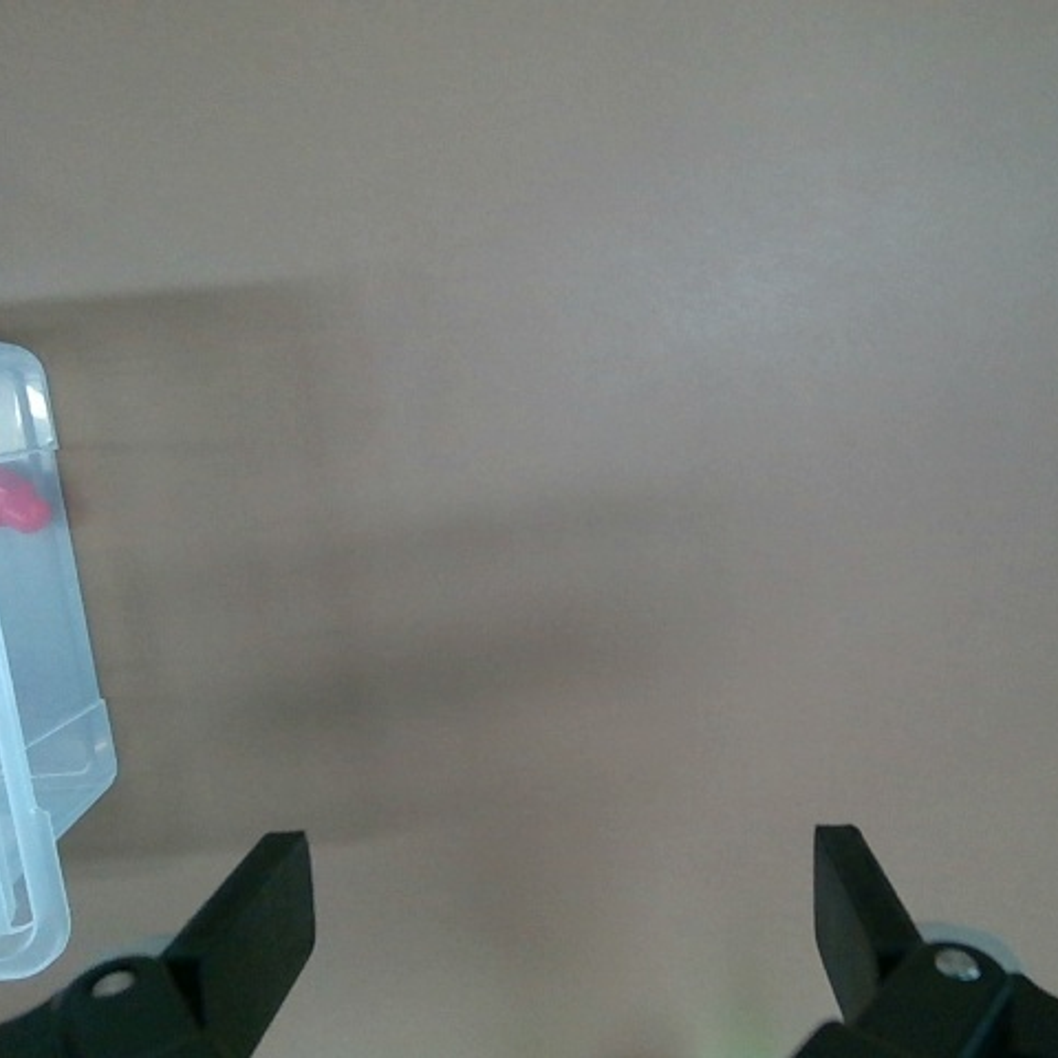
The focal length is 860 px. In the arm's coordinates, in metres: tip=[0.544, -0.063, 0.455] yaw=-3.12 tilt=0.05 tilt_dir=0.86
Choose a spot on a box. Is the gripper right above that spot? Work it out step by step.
Box: pixel (9, 728)
Going straight down, the gripper lands at: (621, 518)
Gap right in the picture: about -0.330 m
Gap up in the picture: about -0.088 m
Picture right, in the arm's axes = (cos(yaw), sin(yaw)) = (cos(-3.12), sin(-3.12)) = (-1.000, -0.022)
Picture up, in the arm's axes = (-sin(yaw), cos(yaw)) = (0.022, -1.000)
Move = gap right * picture right + gap up * picture up = -0.330 * (-1.000, -0.022) + (-0.088) * (0.022, -1.000) = (0.328, 0.095) m
New position = tip + move = (0.544, -0.063) + (0.328, 0.095) = (0.872, 0.032) m
Distance to move = sqrt(0.328^2 + 0.095^2) = 0.341 m
Lined up (within 0.02 m)? 0.341 >= 0.02, so no
